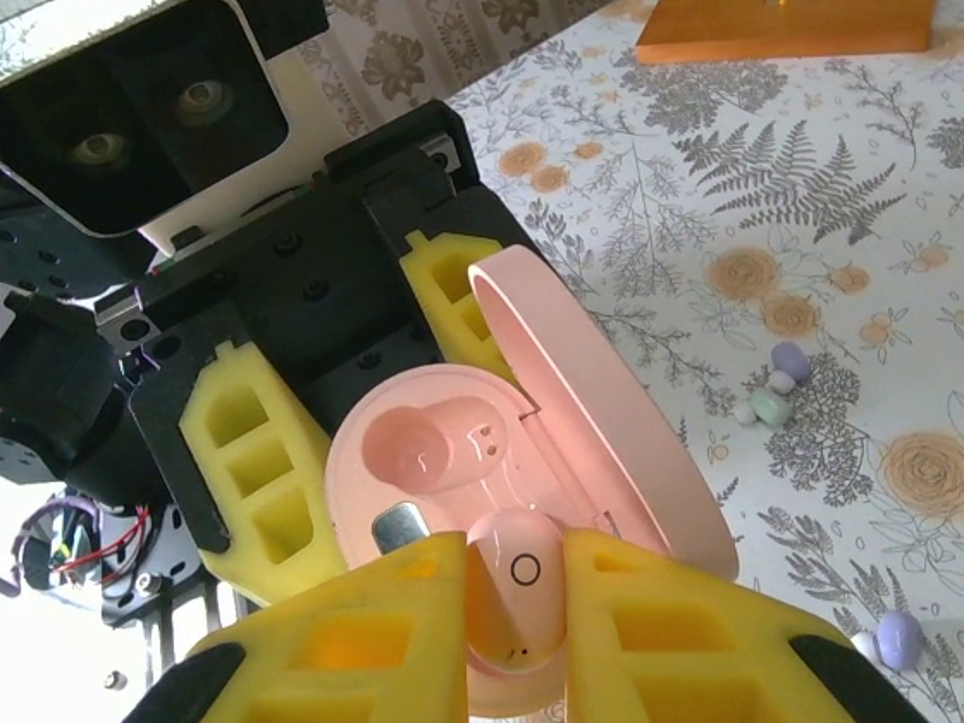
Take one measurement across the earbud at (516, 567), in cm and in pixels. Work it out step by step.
Real span ≈ 2.0 cm
Endpoints: (516, 508), (516, 670)
Span in the image = 670 − 508 = 162 px
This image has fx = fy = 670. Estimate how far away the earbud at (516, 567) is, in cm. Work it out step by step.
Distance from the camera = focal length × real span / span in the image = 670 × 2.0 / 162 = 8.3 cm
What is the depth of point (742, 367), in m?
0.36
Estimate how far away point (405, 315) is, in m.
0.16
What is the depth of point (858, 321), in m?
0.35
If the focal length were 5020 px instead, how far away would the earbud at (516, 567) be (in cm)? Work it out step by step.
Distance from the camera = focal length × real span / span in the image = 5020 × 2.0 / 162 = 62.0 cm
